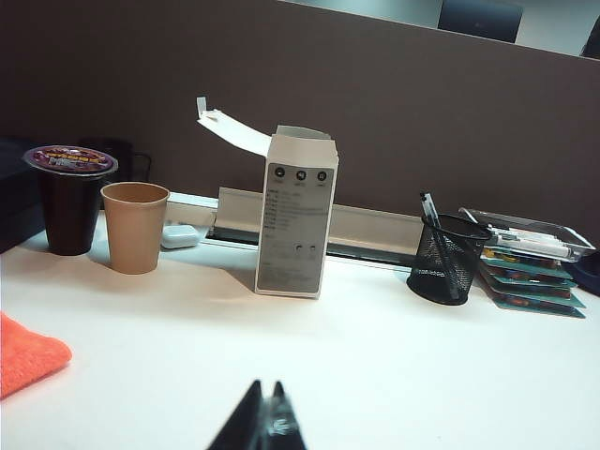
[request] What is the longest measurement of the pen cup @ (x=444, y=267)? (Unit: cm)
[reply] I'd guess 12.6 cm.
